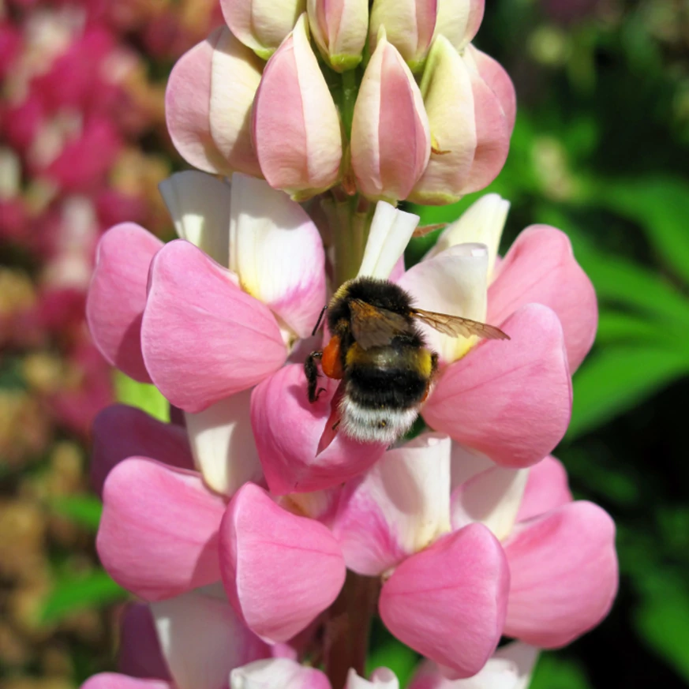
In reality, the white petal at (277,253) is 1 centimeter wide.
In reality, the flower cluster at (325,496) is 5 centimeters wide.
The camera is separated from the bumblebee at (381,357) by 13 centimeters.
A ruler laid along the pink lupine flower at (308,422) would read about 3 centimeters.
